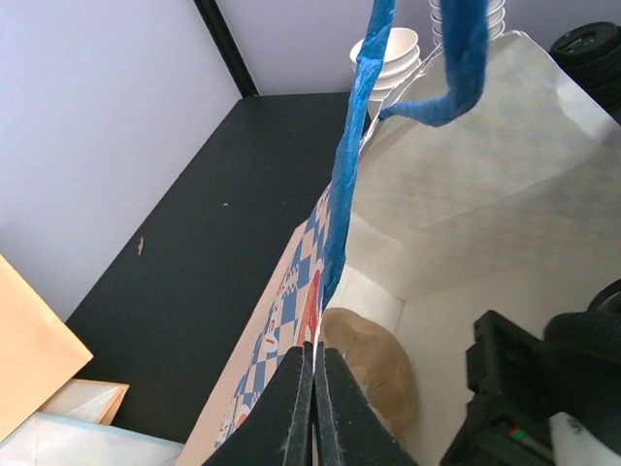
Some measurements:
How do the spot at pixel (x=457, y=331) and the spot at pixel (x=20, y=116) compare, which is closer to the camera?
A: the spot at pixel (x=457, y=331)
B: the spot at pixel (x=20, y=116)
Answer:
A
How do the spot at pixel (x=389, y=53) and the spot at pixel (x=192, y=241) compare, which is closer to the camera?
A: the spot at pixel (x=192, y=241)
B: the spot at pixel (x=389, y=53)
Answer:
B
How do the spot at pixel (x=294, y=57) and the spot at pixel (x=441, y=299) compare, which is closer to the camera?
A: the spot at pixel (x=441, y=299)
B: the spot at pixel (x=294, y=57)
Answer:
A
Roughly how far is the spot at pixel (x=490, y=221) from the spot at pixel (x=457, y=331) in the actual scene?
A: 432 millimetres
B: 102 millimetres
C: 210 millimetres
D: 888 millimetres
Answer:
B
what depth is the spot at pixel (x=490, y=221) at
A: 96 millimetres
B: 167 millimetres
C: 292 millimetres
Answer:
C
